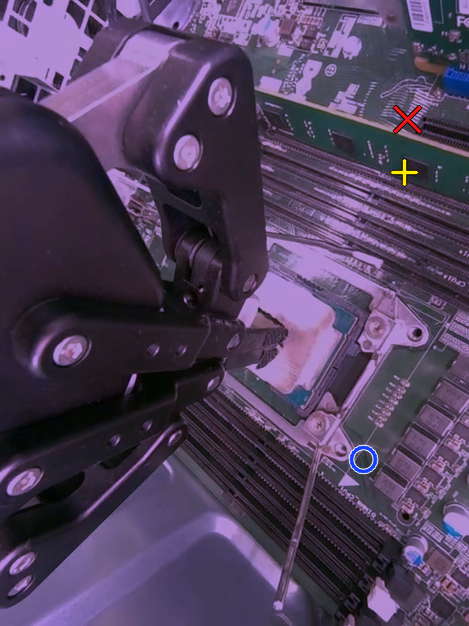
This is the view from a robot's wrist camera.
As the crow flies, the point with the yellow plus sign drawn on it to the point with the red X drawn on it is 2.7 centimetres.
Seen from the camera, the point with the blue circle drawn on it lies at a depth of 15.4 centimetres.
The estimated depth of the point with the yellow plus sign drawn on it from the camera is 14.2 centimetres.
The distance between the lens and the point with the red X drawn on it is 15.1 centimetres.
